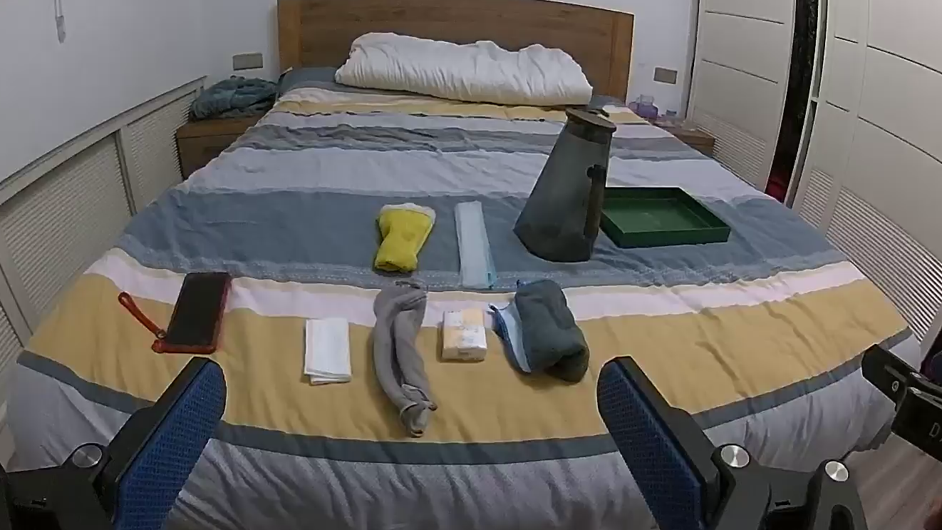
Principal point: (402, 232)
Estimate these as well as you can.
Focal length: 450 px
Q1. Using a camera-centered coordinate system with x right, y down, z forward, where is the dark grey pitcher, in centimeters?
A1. [23.7, -8.2, 63.6]

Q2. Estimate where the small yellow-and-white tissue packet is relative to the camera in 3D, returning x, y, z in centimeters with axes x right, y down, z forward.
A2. [6.3, 11.0, 50.6]

